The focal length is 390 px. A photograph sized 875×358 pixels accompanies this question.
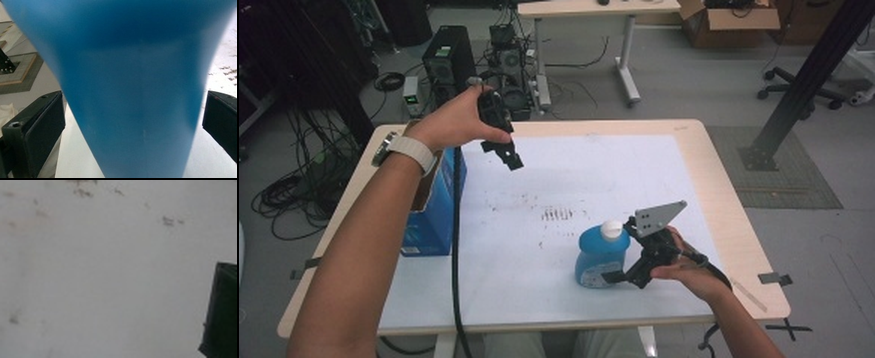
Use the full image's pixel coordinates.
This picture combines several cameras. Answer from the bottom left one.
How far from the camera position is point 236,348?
9.7 centimetres

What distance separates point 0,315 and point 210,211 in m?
0.183

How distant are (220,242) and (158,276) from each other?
52 mm

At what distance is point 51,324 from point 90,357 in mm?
42

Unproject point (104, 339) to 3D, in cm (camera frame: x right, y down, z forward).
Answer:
(-1.2, 5.7, 32.5)

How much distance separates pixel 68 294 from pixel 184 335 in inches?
3.78

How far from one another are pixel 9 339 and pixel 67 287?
0.214 feet

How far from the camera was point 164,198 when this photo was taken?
31.8 centimetres

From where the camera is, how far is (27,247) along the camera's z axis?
309 millimetres

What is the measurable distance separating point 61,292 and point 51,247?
0.123ft

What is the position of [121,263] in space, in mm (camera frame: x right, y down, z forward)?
(1, -4, 320)

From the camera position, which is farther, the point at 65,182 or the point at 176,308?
the point at 176,308

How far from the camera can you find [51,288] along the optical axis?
12.40 inches

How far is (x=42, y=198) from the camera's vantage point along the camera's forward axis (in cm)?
30.6

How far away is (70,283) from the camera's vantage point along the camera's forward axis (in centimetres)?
31.6

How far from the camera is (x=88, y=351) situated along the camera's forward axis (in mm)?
325

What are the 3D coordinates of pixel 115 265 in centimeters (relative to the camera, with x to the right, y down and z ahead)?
(-0.3, -0.3, 31.9)

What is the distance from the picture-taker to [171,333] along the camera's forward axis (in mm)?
331

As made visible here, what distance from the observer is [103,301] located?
0.321 m
